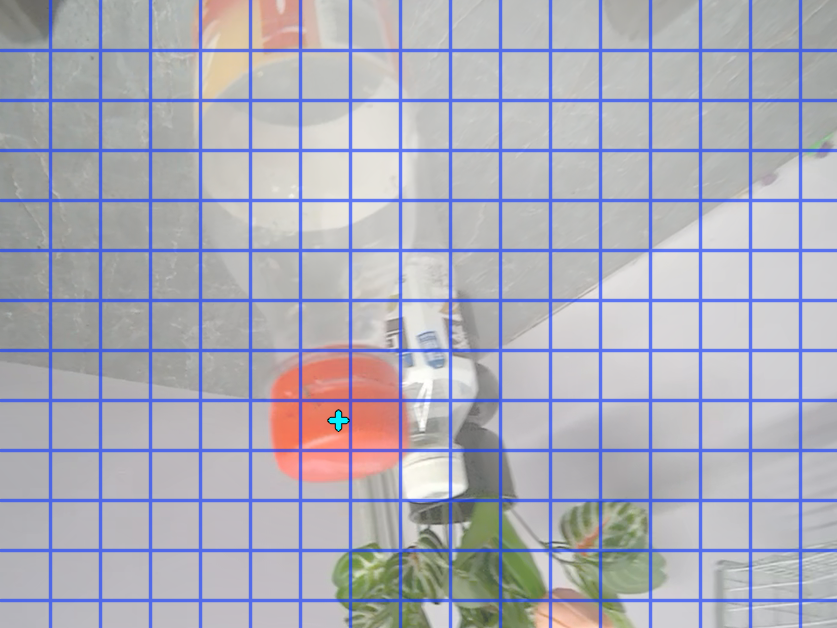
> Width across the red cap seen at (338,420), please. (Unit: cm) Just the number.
2.8
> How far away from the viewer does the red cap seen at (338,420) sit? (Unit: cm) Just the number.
11.4
